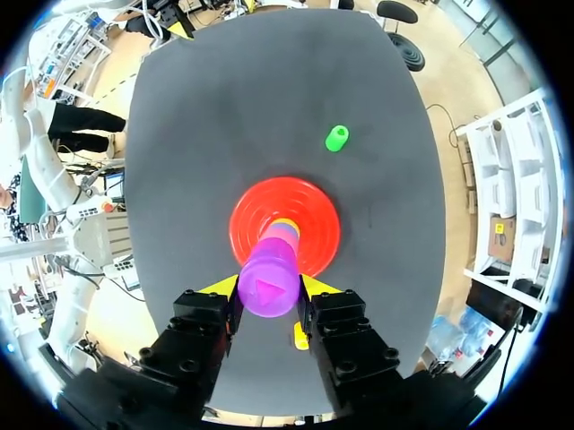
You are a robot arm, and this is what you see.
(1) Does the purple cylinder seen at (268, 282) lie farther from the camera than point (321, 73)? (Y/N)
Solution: N
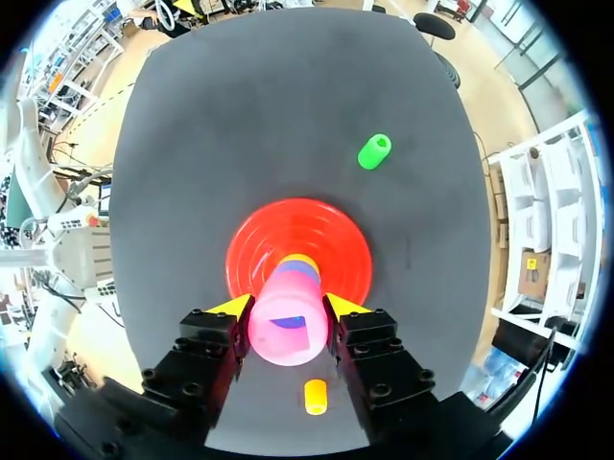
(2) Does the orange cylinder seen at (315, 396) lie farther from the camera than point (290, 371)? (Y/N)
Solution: N
